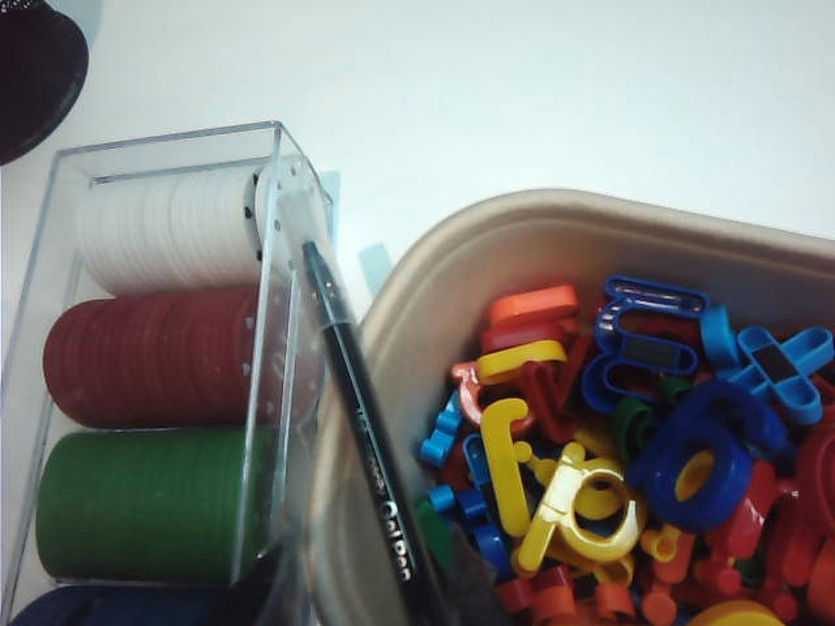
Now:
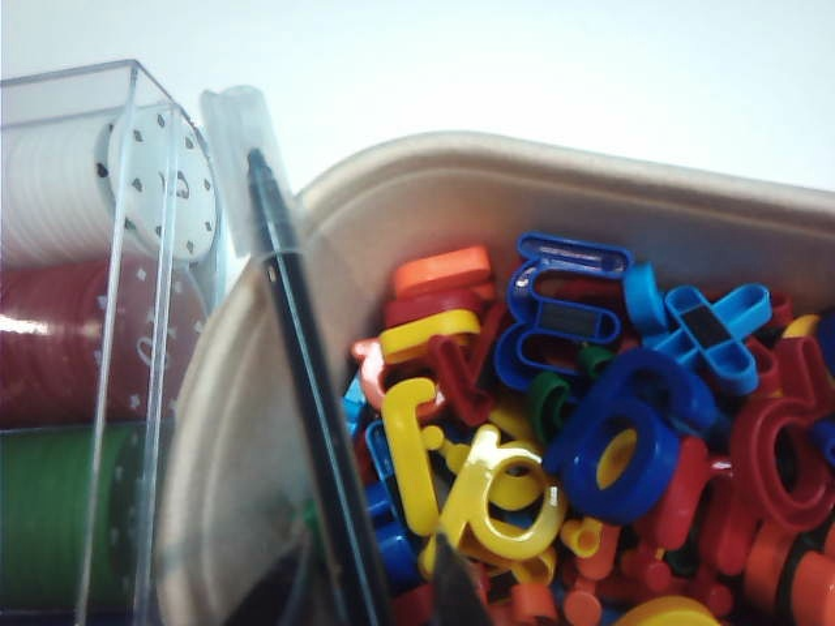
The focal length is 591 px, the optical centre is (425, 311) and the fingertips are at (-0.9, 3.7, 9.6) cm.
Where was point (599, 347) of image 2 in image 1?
[678, 378]
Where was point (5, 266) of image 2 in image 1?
[157, 288]
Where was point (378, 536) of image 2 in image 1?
[478, 533]
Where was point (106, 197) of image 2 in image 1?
[251, 235]
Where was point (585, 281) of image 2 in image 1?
[664, 318]
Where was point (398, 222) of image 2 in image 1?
[499, 263]
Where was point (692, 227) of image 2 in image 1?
[763, 276]
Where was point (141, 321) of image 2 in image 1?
[275, 340]
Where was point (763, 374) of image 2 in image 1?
[827, 407]
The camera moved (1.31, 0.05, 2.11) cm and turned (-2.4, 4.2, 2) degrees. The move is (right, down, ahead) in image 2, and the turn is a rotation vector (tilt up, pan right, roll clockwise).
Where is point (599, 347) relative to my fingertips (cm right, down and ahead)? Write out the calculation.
Same point in image 1: (678, 378)
Lens distortion: small
Without the rotation = (678, 378) rotated by (2.4, -4.2, -2) degrees = (629, 344)
Disparity in x = 629 - 599 = 30 px
Pixels from centre = 629 - 425 = 204 px
Depth = (focal length * move right - pixels from centre * move ahead) / disparity = (591 * 1.31 - 204 * 2.11) / 30 = (774.21 - 430.44) / 30 = 343.77 / 30 = 11.5 cm
Right of the camera = (x - centre x) * depth / focal length = (599 - 425) * 11.5 / 591 = 3.4 cm
Down from the camera = (y - centre y) * depth / focal length = (347 - 311) * 11.5 / 591 = 0.7 cm
Offset = (right, down, depth) - fingertips = (3.4, 0.7, 11.5) - (-0.9, 3.7, 9.6) = (4.3, -3.0, 1.9) cm
Between the fingers? no
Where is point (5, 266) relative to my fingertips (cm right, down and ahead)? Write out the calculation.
Same point in image 1: (157, 288)
Lens distortion: small
Without the rotation = (157, 288) rotated by (2.4, -4.2, -2) degrees = (101, 272)
Disparity in x = 101 - 5 = 96 px
Pixels from centre = 101 - 425 = -324 px
Depth = (focal length * move right - pixels from centre * move ahead) / disparity = (591 * 1.31 - (-324) * 2.11) / 96 = (774.21 - (-683.64)) / 96 = 1457.85 / 96 = 15.2 cm
Right of the camera = (x - centre x) * depth / focal length = (5 - 425) * 15.2 / 591 = -10.8 cm
Down from the camera = (y - centre y) * depth / focal length = (266 - 311) * 15.2 / 591 = -1.2 cm
Offset = (right, down, depth) - fingertips = (-10.8, -1.2, 15.2) - (-0.9, 3.7, 9.6) = (-9.9, -4.9, 5.6) cm
Between the fingers? no
